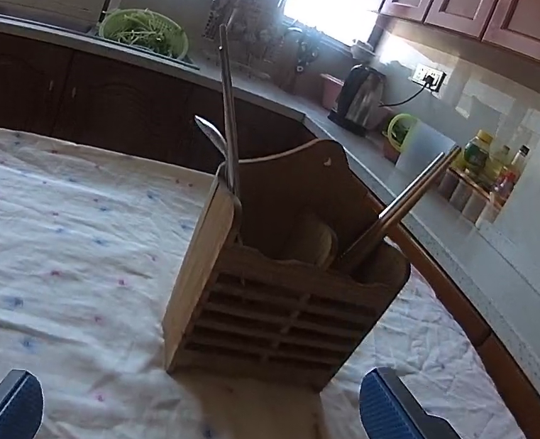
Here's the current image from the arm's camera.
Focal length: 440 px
Depth reading at point column 383, row 268 (inches)?
around 13 in
How far is point column 398, row 351 from where the picture was taken (inches)?
around 19 in
distance from camera to point column 477, row 149 (inches)?
around 51 in
